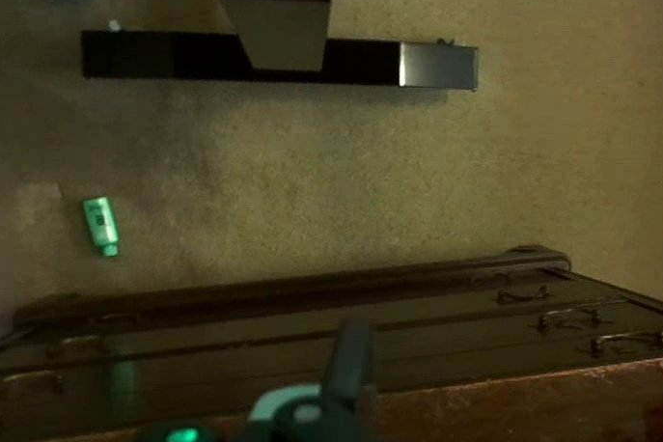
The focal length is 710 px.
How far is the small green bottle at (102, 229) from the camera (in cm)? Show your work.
Physical size: about 9.9 cm
Edge pixels: (94, 198), (110, 256)
Apparent size = sqrt((110 - 94)^2 + (256 - 198)^2) = 60 px
Depth = focal length * physical size / apparent size = 710 * 9.9 / 60 = 117.2 cm
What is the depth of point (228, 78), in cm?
112.4
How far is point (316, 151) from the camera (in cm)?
123.5
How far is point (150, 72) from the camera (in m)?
1.115
